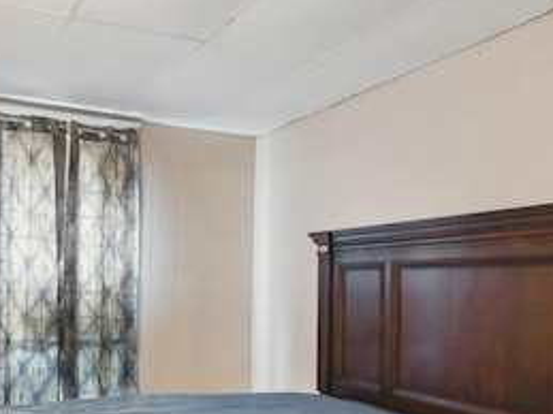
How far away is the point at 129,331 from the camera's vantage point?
368cm

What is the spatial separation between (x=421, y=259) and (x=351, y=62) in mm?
1028

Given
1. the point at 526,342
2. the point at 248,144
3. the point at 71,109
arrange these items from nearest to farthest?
1. the point at 526,342
2. the point at 71,109
3. the point at 248,144

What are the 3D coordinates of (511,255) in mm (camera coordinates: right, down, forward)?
(910, 212, 2636)

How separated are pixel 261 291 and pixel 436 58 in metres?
1.94

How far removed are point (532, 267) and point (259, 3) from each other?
1.50m

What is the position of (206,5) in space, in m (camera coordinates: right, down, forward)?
(-0.31, -0.81, 2.51)

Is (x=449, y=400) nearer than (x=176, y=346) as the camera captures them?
Yes

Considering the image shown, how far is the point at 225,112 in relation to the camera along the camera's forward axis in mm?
3931

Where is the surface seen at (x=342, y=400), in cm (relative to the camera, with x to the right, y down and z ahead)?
(34, 106, 327)

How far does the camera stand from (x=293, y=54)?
3.06 m

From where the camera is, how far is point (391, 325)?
10.2ft

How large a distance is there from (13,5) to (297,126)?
7.01ft

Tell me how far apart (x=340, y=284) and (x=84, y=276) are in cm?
156

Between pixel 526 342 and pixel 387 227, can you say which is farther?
pixel 387 227

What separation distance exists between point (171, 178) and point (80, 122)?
73cm

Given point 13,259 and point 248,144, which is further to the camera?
point 248,144

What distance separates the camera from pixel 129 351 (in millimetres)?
3677

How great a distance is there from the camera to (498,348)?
2.62 meters

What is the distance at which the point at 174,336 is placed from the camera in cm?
396

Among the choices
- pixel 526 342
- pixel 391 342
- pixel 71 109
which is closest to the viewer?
pixel 526 342

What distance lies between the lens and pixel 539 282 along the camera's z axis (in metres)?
2.52

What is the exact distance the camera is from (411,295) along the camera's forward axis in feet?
9.93
